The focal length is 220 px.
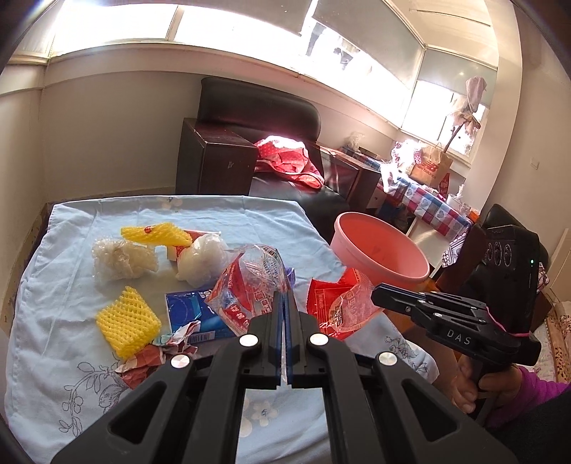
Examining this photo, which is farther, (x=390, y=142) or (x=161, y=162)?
(x=390, y=142)

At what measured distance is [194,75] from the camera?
88.0 centimetres

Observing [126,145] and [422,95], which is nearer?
[126,145]

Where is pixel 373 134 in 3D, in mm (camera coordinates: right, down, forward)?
(930, -1123, 1942)

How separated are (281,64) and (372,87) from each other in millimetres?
1054

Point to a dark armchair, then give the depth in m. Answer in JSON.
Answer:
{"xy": [250, 118], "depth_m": 1.069}

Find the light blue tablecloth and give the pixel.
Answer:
(64, 286)

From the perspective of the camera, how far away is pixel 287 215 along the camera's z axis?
0.46m

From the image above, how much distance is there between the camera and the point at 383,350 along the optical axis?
235 mm

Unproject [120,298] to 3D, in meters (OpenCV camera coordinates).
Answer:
(-0.169, 0.058, 0.177)

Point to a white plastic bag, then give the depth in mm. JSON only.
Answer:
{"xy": [200, 257], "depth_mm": 229}

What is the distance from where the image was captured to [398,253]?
1.600ft

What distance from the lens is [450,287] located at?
1.21 m

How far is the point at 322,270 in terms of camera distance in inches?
13.73

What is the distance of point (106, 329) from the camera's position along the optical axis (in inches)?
5.56

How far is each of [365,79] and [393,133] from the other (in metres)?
0.78

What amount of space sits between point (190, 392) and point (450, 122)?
268.9cm

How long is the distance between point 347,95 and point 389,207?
1204 millimetres

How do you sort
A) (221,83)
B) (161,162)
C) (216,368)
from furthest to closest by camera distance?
(161,162) > (221,83) > (216,368)

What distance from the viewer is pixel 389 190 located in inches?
61.97
